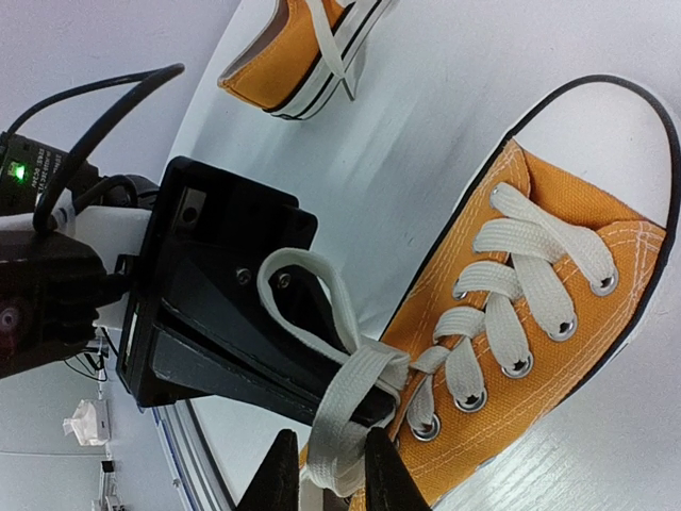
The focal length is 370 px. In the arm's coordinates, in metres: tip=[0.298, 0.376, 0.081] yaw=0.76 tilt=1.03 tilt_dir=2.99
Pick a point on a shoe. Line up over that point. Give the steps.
Shoe: at (289, 71)
Going straight down, the gripper lands at: (345, 438)
Offset right in the picture ≈ -0.084 m
Offset up in the picture ≈ 0.214 m
Picture right, in the arm's axes = (cos(yaw), sin(yaw)) = (cos(0.76), sin(0.76)) = (0.725, 0.689)
Picture up, in the arm's axes = (-sin(yaw), cos(yaw)) = (-0.689, 0.725)
Move = offset right × picture right + offset up × picture up = -0.084 × (0.725, 0.689) + 0.214 × (-0.689, 0.725) = (-0.208, 0.097) m
Goal = tip + move = (0.298, 0.376) + (-0.208, 0.097) = (0.090, 0.473) m
Length of the move = √((-0.208)² + 0.097²) = 0.230 m
Lined up before moving (within 0.02 m)? 0.230 ≥ 0.02, so no
